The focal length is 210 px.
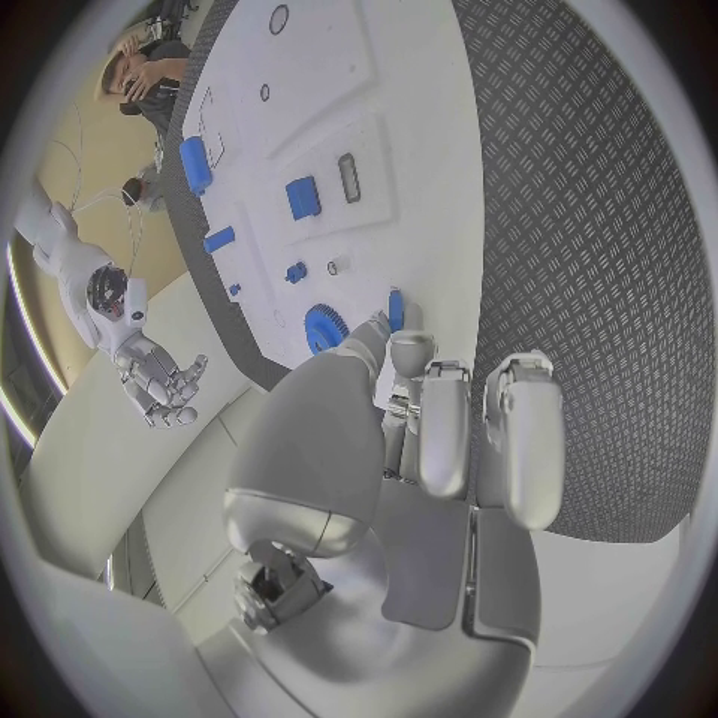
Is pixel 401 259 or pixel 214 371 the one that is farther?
pixel 214 371

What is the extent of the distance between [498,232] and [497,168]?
0.028 metres

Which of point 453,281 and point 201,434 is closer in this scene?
point 453,281

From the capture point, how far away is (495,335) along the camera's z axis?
0.382 ft

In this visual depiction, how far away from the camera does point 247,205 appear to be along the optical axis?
0.175 metres

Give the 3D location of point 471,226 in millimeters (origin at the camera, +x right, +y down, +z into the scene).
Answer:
(60, -59, 92)

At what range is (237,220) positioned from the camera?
0.605 feet

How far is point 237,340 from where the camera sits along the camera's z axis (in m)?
0.479

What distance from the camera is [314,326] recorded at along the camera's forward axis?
0.201 meters

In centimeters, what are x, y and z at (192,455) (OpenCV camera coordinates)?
(-119.5, 52.4, 107.8)

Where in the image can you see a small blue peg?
(395,307)

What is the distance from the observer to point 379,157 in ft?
0.305

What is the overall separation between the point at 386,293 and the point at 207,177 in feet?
0.867

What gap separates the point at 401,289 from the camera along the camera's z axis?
0.459 ft

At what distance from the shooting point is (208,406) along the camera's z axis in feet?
4.103

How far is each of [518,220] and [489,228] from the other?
0.055 feet

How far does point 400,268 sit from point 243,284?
0.239 meters

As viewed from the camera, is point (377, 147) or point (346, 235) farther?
point (346, 235)
